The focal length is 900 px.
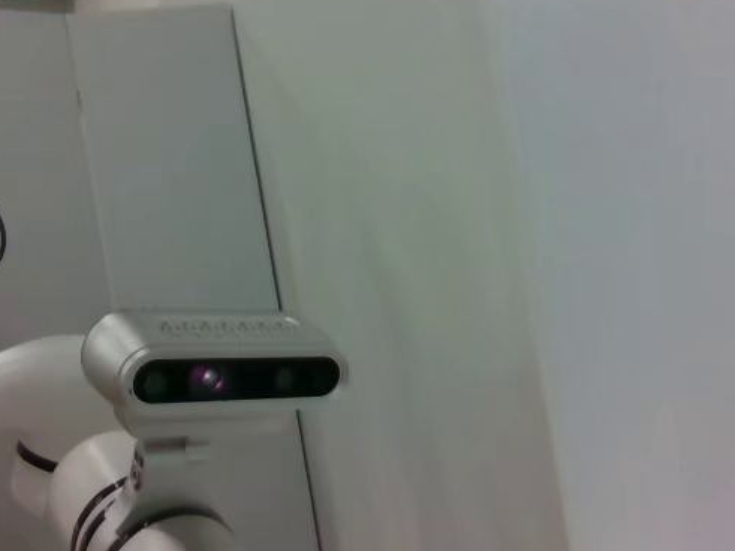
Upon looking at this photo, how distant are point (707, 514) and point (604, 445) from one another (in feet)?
0.41

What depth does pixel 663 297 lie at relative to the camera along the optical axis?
707 mm

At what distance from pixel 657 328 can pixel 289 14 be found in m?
0.99

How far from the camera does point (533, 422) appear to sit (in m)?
1.01

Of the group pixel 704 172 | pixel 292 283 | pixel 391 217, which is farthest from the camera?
pixel 292 283

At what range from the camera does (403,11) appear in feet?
3.77

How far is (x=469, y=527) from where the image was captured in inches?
47.01

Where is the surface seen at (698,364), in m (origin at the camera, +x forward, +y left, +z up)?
(0.680, -0.245, -0.066)

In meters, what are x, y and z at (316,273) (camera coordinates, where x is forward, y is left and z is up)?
(1.574, 0.089, 0.004)

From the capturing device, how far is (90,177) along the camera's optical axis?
1719 mm

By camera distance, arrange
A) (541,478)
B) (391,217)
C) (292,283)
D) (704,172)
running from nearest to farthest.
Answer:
1. (704,172)
2. (541,478)
3. (391,217)
4. (292,283)

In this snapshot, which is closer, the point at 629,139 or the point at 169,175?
the point at 629,139

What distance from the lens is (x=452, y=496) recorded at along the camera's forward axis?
1222mm

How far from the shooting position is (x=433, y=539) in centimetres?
129.8

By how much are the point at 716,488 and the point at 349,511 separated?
1.00 meters

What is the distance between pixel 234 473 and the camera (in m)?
1.81

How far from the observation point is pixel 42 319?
1698mm

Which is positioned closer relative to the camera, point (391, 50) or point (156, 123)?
point (391, 50)

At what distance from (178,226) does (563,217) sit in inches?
42.71

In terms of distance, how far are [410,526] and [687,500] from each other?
2.294ft

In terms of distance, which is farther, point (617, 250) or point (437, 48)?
point (437, 48)

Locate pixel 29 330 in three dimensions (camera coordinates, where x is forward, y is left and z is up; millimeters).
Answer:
(1693, 627, -101)

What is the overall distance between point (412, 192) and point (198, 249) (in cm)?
69.1
